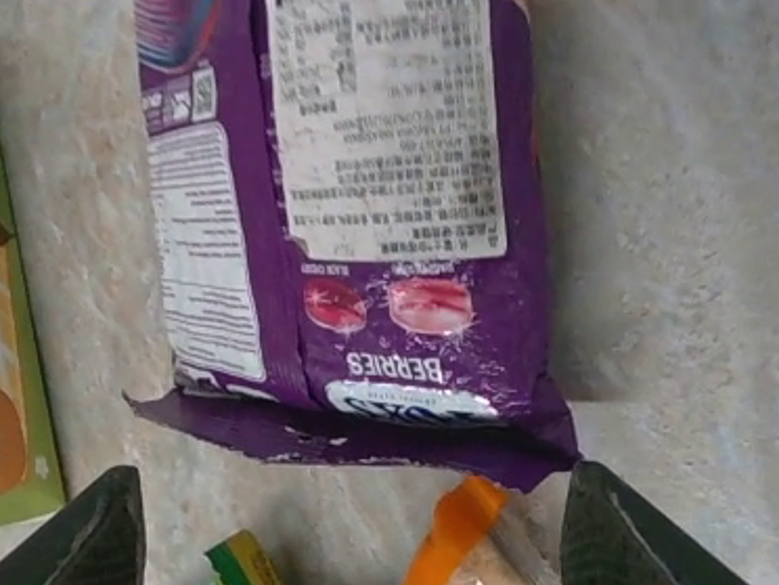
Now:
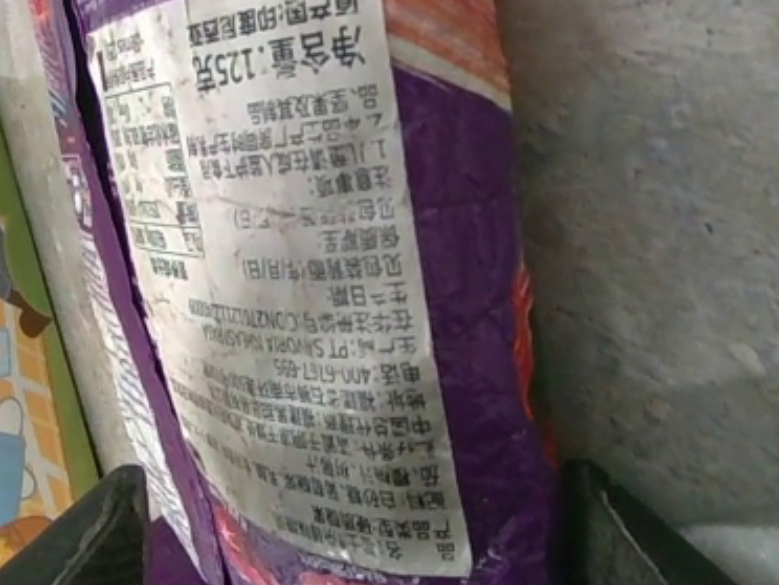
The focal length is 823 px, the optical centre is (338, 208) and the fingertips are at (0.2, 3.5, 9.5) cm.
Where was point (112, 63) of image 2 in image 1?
out of view
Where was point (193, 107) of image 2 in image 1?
[366, 5]
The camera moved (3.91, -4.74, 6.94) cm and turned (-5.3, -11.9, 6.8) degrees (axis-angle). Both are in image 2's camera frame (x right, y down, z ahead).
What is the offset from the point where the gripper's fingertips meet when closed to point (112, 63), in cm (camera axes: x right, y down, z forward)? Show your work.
Same point in image 1: out of view, so can't triangulate
Estimated depth ≈ 9.3 cm
Right of the camera = (x - centre x) · depth / focal length = (112 - 338) · 9.3 / 823 = -2.6 cm
Down from the camera = (y - centre y) · depth / focal length = (63 - 208) · 9.3 / 823 = -1.6 cm
Offset = (right, down, depth) - fingertips = (-2.6, -1.6, 9.3) - (0.2, 3.5, 9.5) = (-2.8, -5.1, -0.2) cm
Between the fingers? no
